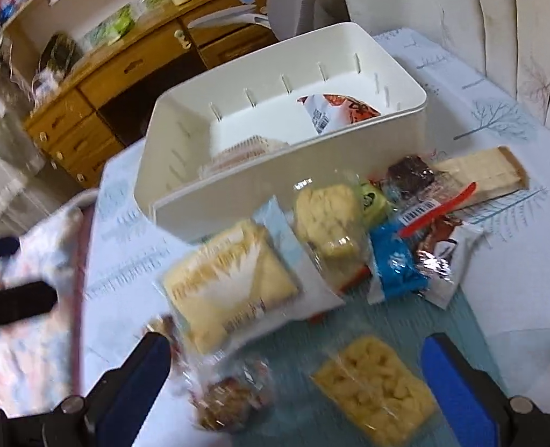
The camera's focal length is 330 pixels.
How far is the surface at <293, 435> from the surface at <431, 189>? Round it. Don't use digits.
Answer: Ten inches
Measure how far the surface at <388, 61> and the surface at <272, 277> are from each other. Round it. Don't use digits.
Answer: Eleven inches
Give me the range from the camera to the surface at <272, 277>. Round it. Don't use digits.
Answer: Ten inches
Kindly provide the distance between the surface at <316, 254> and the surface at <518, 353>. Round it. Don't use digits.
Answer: Eight inches
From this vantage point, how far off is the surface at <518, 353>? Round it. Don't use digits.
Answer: Eight inches
